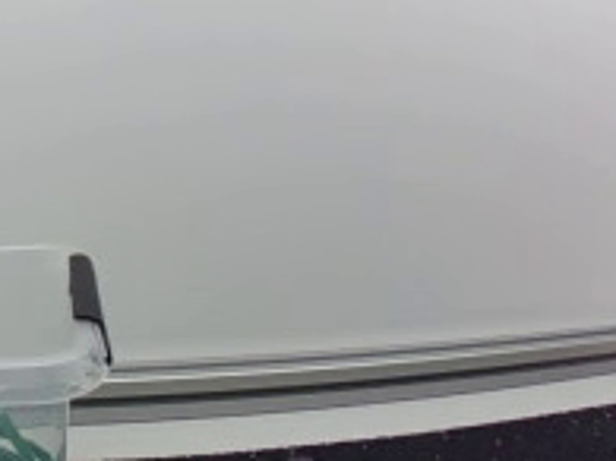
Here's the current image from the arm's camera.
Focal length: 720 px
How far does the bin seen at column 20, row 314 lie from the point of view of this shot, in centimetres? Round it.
40
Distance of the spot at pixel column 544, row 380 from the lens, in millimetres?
702
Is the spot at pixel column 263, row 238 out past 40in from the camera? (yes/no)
no
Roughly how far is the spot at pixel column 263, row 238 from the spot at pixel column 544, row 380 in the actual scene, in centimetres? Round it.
33
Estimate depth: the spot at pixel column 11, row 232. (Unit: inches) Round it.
21
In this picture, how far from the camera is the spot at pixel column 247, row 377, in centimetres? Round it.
59
